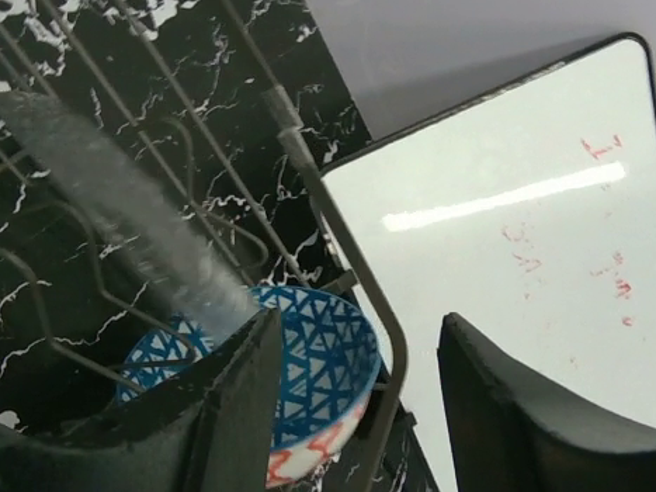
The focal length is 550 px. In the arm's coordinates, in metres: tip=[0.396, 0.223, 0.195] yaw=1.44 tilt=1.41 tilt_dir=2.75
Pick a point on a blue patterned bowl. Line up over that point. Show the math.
Blue patterned bowl: pixel (333, 357)
Going straight down, the gripper lands at: (18, 384)
Gap right in the picture ~ 0.090 m
Gap up in the picture ~ 0.014 m
Picture right, in the arm's axes = (cos(yaw), sin(yaw)) = (cos(1.44), sin(1.44)) = (0.130, 0.991)
Picture up, in the arm's axes = (-sin(yaw), cos(yaw)) = (-0.991, 0.130)
Move = gap right * picture right + gap up * picture up = 0.090 * (0.130, 0.991) + 0.014 * (-0.991, 0.130) = (-0.002, 0.091) m
Goal = tip + move = (0.396, 0.223) + (-0.002, 0.091) = (0.394, 0.314) m
Length of the move = sqrt((-0.002)**2 + 0.091**2) = 0.091 m
Lined up before moving (within 0.02 m)? 0.091 >= 0.02, so no
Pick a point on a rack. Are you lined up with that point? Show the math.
Rack: pixel (2, 44)
Going straight down, the gripper lands at: (18, 384)
Gap right in the picture ~ -0.047 m
Gap up in the picture ~ 0.154 m
Picture right, in the arm's axes = (cos(yaw), sin(yaw)) = (cos(1.44), sin(1.44)) = (0.130, 0.991)
Picture up, in the arm's axes = (-sin(yaw), cos(yaw)) = (-0.991, 0.130)
Move = gap right * picture right + gap up * picture up = -0.047 * (0.130, 0.991) + 0.154 * (-0.991, 0.130) = (-0.159, -0.027) m
Goal = tip + move = (0.396, 0.223) + (-0.159, -0.027) = (0.237, 0.196) m
Length of the move = sqrt((-0.159)**2 + (-0.027)**2) = 0.161 m
Lined up (within 0.02 m)? 0.161 >= 0.02, so no
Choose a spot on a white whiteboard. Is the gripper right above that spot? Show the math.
White whiteboard: pixel (514, 215)
Going straight down, the gripper lands at: (18, 384)
Gap right in the picture ~ 0.280 m
Gap up in the picture ~ 0.156 m
Picture right, in the arm's axes = (cos(yaw), sin(yaw)) = (cos(1.44), sin(1.44)) = (0.130, 0.991)
Picture up, in the arm's axes = (-sin(yaw), cos(yaw)) = (-0.991, 0.130)
Move = gap right * picture right + gap up * picture up = 0.280 * (0.130, 0.991) + 0.156 * (-0.991, 0.130) = (-0.118, 0.298) m
Goal = tip + move = (0.396, 0.223) + (-0.118, 0.298) = (0.278, 0.521) m
Length of the move = sqrt((-0.118)**2 + 0.298**2) = 0.321 m
Lined up (within 0.02 m)? 0.321 >= 0.02, so no
